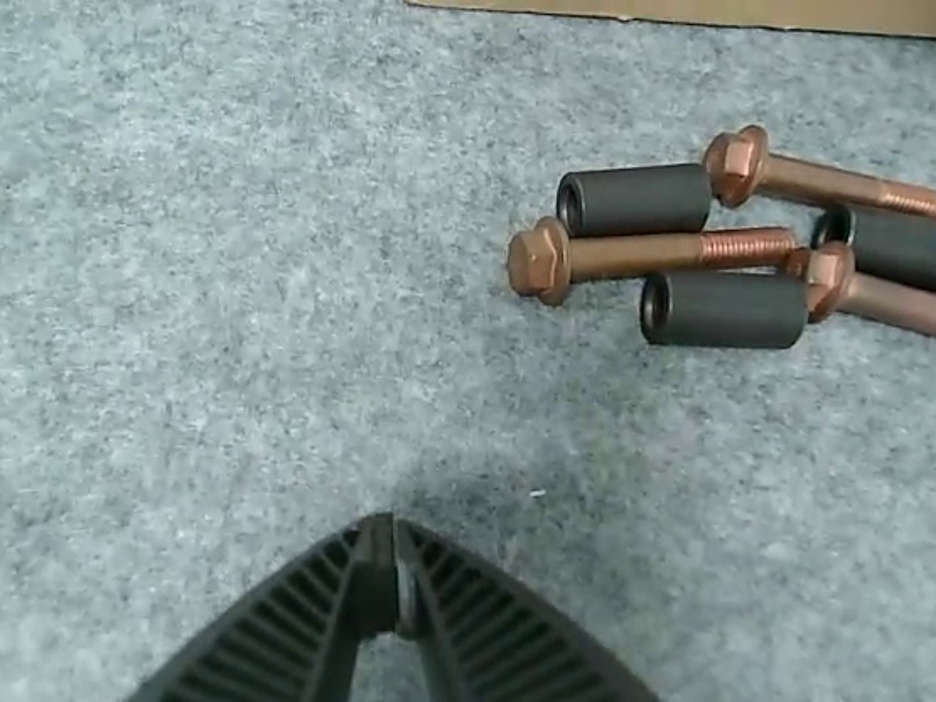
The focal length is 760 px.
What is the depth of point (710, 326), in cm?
17.5
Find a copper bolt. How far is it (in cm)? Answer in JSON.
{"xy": [547, 260], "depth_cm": 17.4}
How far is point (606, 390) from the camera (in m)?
0.181
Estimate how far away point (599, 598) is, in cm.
16.3
